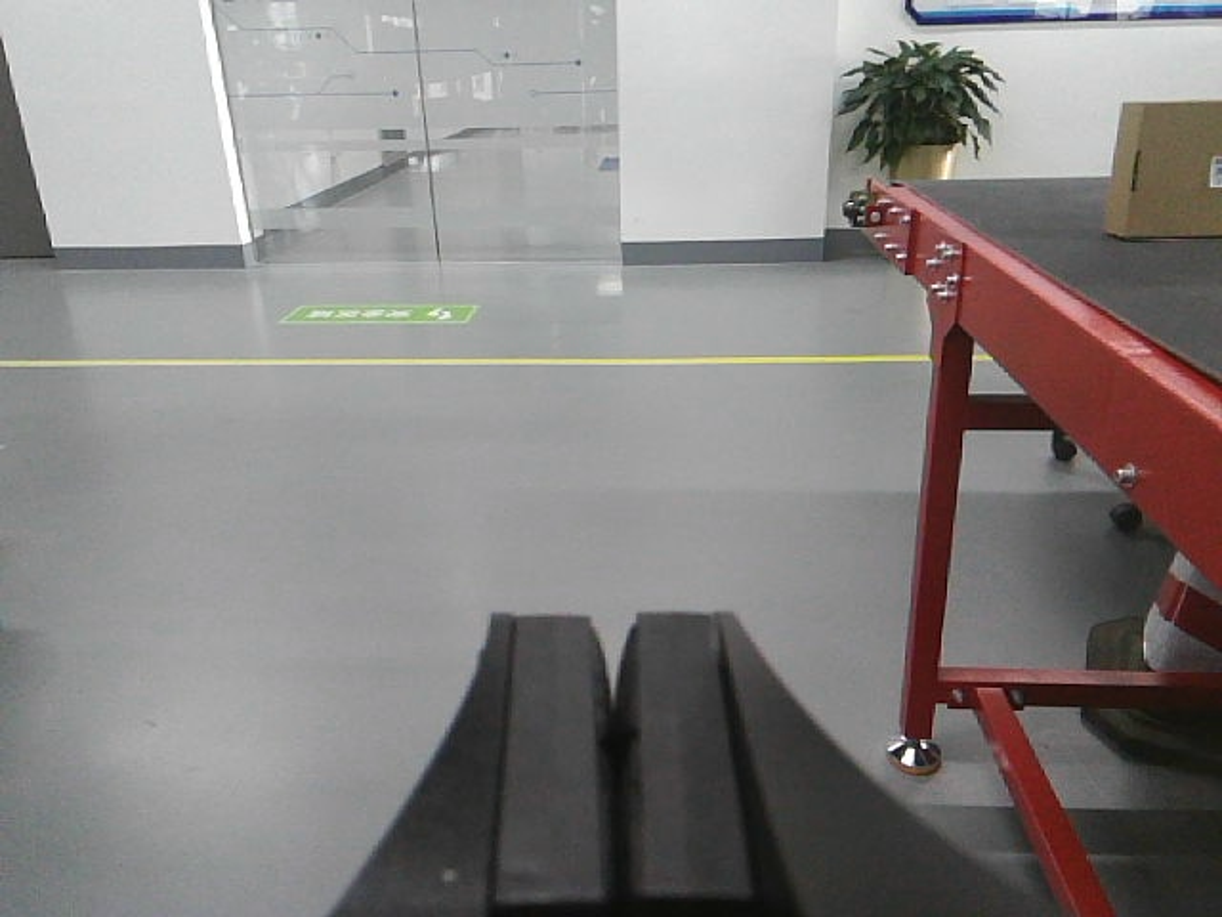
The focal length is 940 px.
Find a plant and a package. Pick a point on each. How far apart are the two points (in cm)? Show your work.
Plant: pixel (923, 96), depth ~ 385.5 cm
Package: pixel (1165, 195), depth ~ 110.3 cm
Difference in the image plane ~ 124.3 cm
Depth difference = 385.5 - 110.3 = 275.2 cm
Distance = sqrt(difference in the image plane**2 + depth difference**2) = sqrt(124.3**2 + 275.2**2) = 302.0 cm
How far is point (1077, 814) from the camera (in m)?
1.281
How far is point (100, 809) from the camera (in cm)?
134.4
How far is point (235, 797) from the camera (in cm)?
135.4
